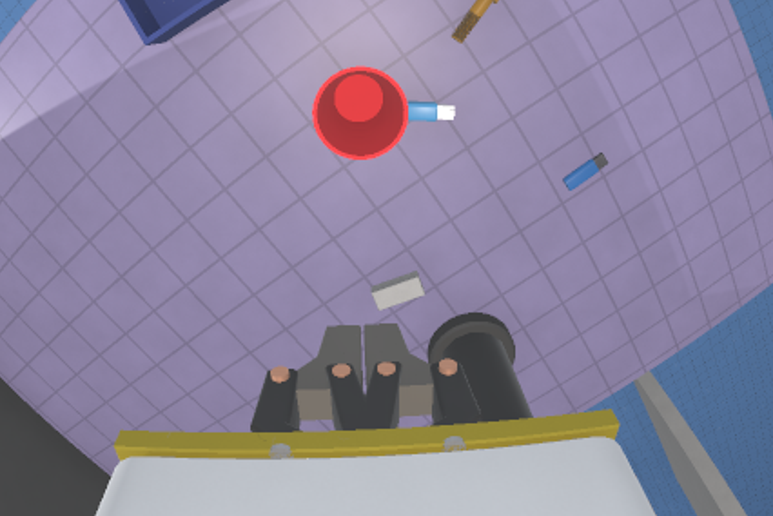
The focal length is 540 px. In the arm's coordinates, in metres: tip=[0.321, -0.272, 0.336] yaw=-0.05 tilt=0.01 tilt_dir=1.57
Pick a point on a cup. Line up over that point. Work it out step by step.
Cup: at (360, 113)
Going straight down, the gripper lands at: (354, 134)
Gap right in the image: about 0.005 m
Gap up in the image: about 0.010 m
Image right, in the arm's axes = (cos(yaw), sin(yaw)) = (cos(-0.05), sin(-0.05)) = (0.999, -0.050)
Image up, in the arm's axes = (-sin(yaw), cos(yaw)) = (0.050, 0.999)
Move = gap right * image right + gap up * image up = 0.005 * (0.999, -0.050) + 0.010 * (0.050, 0.999) = (0.005, 0.010) m
Goal = tip + move = (0.321, -0.272) + (0.005, 0.010) = (0.326, -0.262) m
Length of the move = sqrt(0.005^2 + 0.010^2) = 0.011 m
Lined up before the move (within 0.02 m)? 0.011 < 0.02, so yes
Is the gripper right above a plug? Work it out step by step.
Plug: at (429, 111)
Going straight down, the gripper lands at: (354, 134)
Gap right in the image: about 0.062 m
Gap up in the image: about 0.012 m
Image right, in the arm's axes = (cos(yaw), sin(yaw)) = (cos(-0.05), sin(-0.05)) = (0.999, -0.050)
Image up, in the arm's axes = (-sin(yaw), cos(yaw)) = (0.050, 0.999)
Move = gap right * image right + gap up * image up = 0.062 * (0.999, -0.050) + 0.012 * (0.050, 0.999) = (0.063, 0.009) m
Goal = tip + move = (0.321, -0.272) + (0.063, 0.009) = (0.384, -0.263) m
Length of the move = sqrt(0.063^2 + 0.009^2) = 0.064 m
Lined up (within 0.02 m)? 0.064 >= 0.02, so no
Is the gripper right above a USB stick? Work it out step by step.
USB stick: at (585, 171)
Going straight down, the gripper lands at: (354, 134)
Gap right in the image: about 0.208 m
Gap up in the image: about -0.042 m
Image right, in the arm's axes = (cos(yaw), sin(yaw)) = (cos(-0.05), sin(-0.05)) = (0.999, -0.050)
Image up, in the arm's axes = (-sin(yaw), cos(yaw)) = (0.050, 0.999)
Move = gap right * image right + gap up * image up = 0.208 * (0.999, -0.050) + (-0.042) * (0.050, 0.999) = (0.206, -0.052) m
Goal = tip + move = (0.321, -0.272) + (0.206, -0.052) = (0.527, -0.324) m
Length of the move = sqrt(0.206^2 + (-0.052)^2) = 0.212 m
Lined up (within 0.02 m)? 0.212 >= 0.02, so no
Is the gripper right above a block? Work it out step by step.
Block: at (398, 291)
Going straight down, the gripper lands at: (354, 134)
Gap right in the image: about 0.036 m
Gap up in the image: about -0.153 m
Image right, in the arm's axes = (cos(yaw), sin(yaw)) = (cos(-0.05), sin(-0.05)) = (0.999, -0.050)
Image up, in the arm's axes = (-sin(yaw), cos(yaw)) = (0.050, 0.999)
Move = gap right * image right + gap up * image up = 0.036 * (0.999, -0.050) + (-0.153) * (0.050, 0.999) = (0.028, -0.155) m
Goal = tip + move = (0.321, -0.272) + (0.028, -0.155) = (0.349, -0.427) m
Length of the move = sqrt(0.028^2 + (-0.155)^2) = 0.158 m
Lined up (within 0.02 m)? 0.158 >= 0.02, so no
